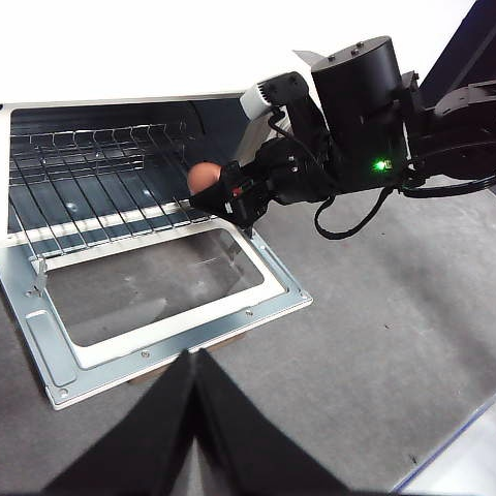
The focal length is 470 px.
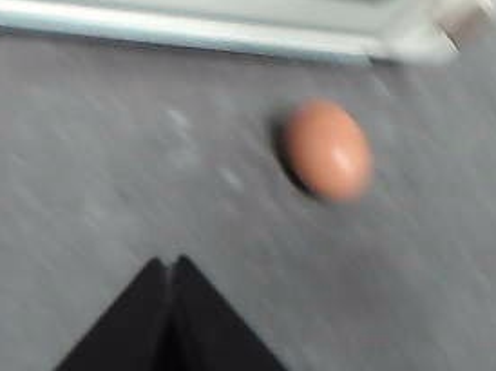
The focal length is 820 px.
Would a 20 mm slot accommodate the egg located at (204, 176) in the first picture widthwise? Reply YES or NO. NO.
